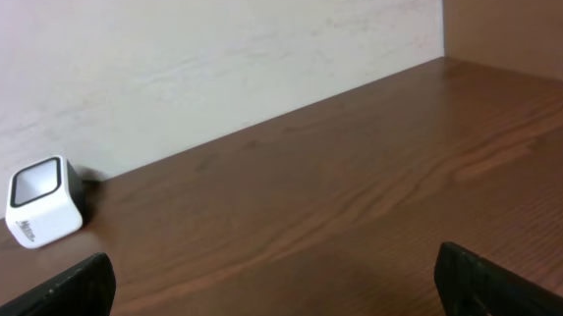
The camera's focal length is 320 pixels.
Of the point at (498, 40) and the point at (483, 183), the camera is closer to the point at (483, 183).
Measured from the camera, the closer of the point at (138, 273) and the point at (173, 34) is the point at (138, 273).
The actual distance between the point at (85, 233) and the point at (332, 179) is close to 353 millimetres.
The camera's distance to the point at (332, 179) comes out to 409 millimetres.
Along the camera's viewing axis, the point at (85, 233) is 438 millimetres out.
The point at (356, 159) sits 435 millimetres from the camera.
